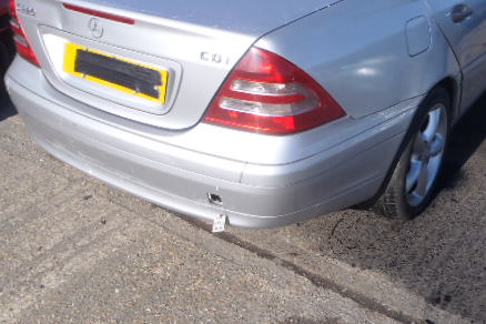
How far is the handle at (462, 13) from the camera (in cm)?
239.0
